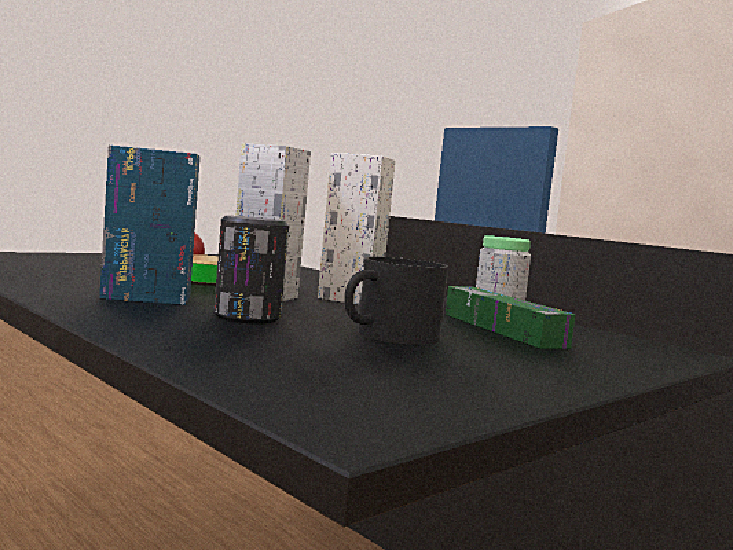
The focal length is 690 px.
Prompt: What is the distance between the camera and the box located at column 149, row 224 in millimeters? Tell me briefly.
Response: 767 mm, roughly.

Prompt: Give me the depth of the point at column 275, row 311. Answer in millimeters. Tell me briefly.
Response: About 733 mm.

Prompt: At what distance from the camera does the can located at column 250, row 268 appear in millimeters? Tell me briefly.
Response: About 708 mm.

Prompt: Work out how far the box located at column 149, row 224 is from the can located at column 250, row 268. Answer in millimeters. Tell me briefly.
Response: About 150 mm, straight-line.

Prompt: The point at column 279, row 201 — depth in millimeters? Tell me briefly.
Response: Approximately 851 mm.

